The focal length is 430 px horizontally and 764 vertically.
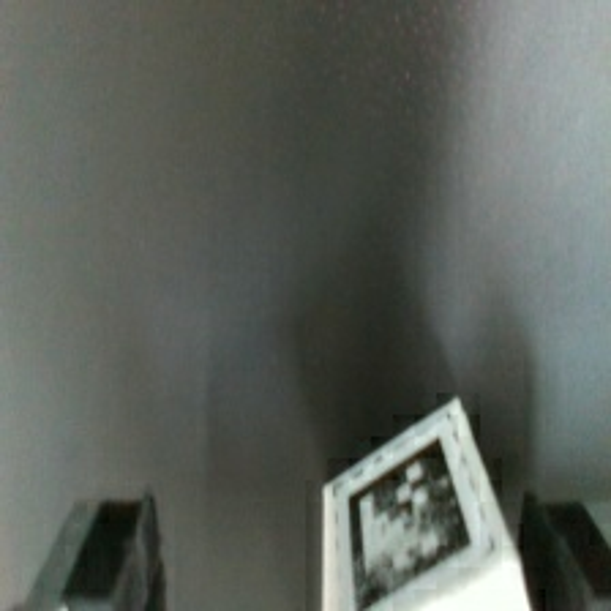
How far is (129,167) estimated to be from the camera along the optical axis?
8.4cm

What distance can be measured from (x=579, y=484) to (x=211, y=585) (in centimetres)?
8.2

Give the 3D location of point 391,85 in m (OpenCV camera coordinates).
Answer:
(0.015, -0.022, 0.080)

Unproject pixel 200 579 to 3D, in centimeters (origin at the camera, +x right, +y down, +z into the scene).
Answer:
(-2.5, 3.6, 9.9)

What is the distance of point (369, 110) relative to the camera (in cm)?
8.0

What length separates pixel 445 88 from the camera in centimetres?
7.9

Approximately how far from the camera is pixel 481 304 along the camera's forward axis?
0.086 m

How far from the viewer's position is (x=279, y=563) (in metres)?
0.098

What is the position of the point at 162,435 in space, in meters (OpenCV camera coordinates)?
(-0.032, 0.016, 0.093)

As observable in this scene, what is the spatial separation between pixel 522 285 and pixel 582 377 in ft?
0.057

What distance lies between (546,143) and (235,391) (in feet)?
0.218

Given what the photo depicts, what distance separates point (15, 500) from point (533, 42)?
4.73 inches

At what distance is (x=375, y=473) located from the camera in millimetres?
89

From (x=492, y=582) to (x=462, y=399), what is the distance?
0.031 m

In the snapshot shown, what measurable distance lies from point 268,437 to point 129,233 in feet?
0.121

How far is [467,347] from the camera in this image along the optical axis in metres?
0.088

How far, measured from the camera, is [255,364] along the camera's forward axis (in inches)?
3.54

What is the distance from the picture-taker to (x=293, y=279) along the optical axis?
0.086 meters
